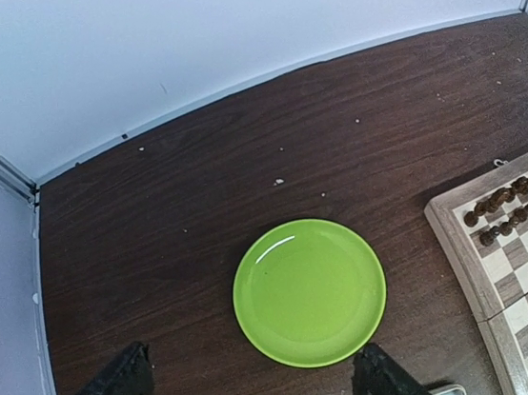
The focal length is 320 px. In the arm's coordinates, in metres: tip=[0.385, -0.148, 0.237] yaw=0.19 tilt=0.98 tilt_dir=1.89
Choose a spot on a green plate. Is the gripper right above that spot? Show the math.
Green plate: at (310, 291)
Going straight down, the gripper lands at: (295, 365)
Offset right in the image ≈ 0.017 m
Offset up in the image ≈ 0.074 m
Image right, in the arm's axes = (cos(yaw), sin(yaw)) = (cos(0.19), sin(0.19)) = (0.982, 0.189)
Image up, in the arm's axes = (-sin(yaw), cos(yaw)) = (-0.189, 0.982)
Move = offset right × image right + offset up × image up = 0.017 × (0.982, 0.189) + 0.074 × (-0.189, 0.982) = (0.003, 0.076) m
Target = tip + move = (0.385, -0.148) + (0.003, 0.076) = (0.388, -0.072) m
Distance to move = √(0.003² + 0.076²) = 0.076 m
Lined up (within 0.02 m)? 0.076 ≥ 0.02, so no
